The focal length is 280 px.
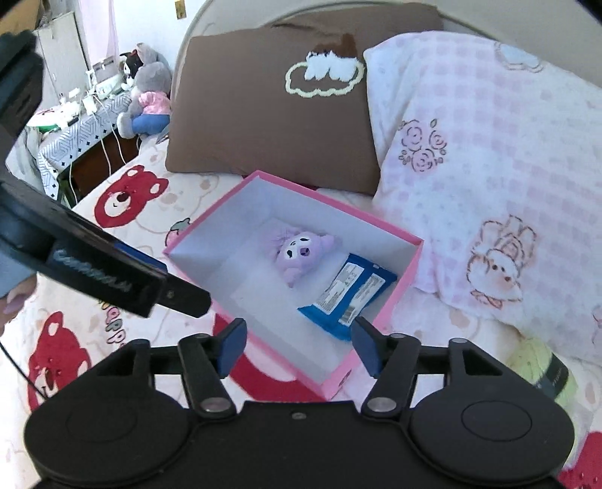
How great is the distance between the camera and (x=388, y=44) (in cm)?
29.0

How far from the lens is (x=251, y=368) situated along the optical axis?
0.356 m

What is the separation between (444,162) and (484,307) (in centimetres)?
20.4

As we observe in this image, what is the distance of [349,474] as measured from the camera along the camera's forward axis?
0.037m

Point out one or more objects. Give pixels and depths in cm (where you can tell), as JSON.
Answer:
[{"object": "purple plush toy", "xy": [298, 250], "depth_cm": 41.5}, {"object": "blue snack packet", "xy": [348, 295], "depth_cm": 37.6}, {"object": "pink box", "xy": [408, 271], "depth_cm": 29.3}, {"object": "pink checked pillow", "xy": [489, 181], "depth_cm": 27.4}, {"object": "brown pillow", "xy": [271, 123], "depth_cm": 48.2}, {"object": "green yarn ball", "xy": [541, 372]}]

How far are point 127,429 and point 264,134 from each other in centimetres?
53.5

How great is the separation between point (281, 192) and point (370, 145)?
16.1 cm

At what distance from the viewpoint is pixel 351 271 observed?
1.315 feet

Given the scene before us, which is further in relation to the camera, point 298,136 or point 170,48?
point 170,48

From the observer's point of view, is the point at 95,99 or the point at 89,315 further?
the point at 95,99

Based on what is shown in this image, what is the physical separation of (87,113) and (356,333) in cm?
141.1

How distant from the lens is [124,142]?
39.80 inches

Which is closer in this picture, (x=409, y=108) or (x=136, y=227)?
(x=409, y=108)

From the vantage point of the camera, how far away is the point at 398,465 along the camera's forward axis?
0.038 meters

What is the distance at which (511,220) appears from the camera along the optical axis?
273 mm

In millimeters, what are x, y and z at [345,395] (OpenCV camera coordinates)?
(58, 169, 320)

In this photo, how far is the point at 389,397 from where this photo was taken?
2.30 inches

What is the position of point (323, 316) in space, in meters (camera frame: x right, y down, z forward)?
(0.032, 0.074, 0.363)
